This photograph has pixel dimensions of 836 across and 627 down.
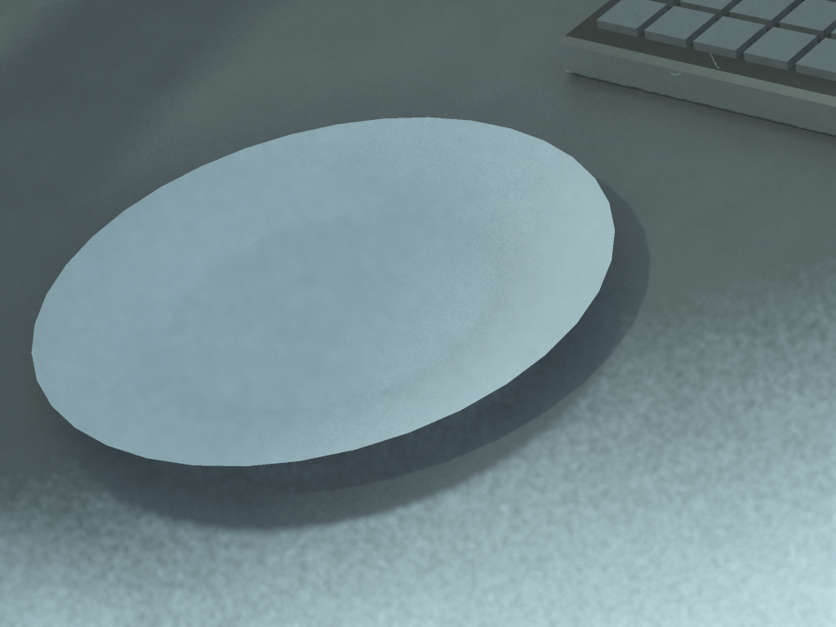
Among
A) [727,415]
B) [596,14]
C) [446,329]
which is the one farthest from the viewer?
[596,14]

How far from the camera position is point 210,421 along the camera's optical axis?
0.741m

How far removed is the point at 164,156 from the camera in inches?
34.94

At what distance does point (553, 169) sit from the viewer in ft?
2.637

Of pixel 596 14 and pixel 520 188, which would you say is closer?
pixel 520 188

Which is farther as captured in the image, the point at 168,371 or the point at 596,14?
the point at 596,14

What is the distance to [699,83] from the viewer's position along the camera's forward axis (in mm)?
835

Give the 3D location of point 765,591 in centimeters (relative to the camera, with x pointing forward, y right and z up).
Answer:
(65.3, 8.3, -6.6)

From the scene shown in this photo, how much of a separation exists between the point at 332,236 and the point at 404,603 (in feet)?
0.558

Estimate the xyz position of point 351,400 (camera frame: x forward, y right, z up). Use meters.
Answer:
(0.745, -0.018, -0.024)

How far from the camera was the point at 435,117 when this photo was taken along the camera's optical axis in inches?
33.14

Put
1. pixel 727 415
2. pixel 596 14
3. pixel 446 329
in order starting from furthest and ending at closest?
pixel 596 14
pixel 446 329
pixel 727 415

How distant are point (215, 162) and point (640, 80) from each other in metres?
0.134

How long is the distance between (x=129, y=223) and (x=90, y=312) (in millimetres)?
43

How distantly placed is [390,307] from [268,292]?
0.136 ft

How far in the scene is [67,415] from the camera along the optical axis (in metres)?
0.752

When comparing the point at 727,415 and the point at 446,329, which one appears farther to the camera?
the point at 446,329

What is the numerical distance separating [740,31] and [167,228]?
7.27 inches

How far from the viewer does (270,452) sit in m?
0.718

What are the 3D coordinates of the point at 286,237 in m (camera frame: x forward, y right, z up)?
(0.823, -0.039, 0.023)

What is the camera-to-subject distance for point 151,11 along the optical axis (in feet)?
3.198

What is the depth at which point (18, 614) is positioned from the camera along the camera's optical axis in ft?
2.322

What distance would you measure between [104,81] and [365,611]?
0.316m
